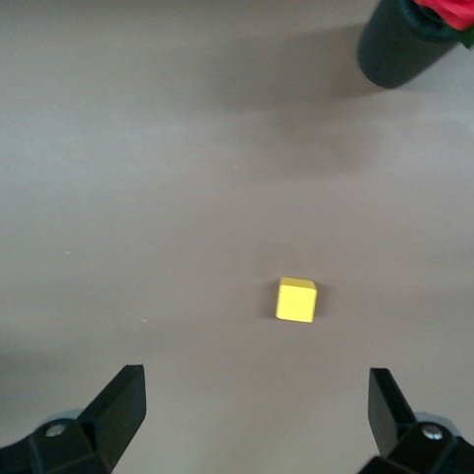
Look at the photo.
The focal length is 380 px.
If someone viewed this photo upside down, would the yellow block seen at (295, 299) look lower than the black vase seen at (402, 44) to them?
No.
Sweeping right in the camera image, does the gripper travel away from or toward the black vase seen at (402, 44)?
Toward.
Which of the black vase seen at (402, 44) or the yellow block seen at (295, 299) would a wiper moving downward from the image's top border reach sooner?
The black vase.
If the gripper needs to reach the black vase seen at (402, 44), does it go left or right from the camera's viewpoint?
Right.
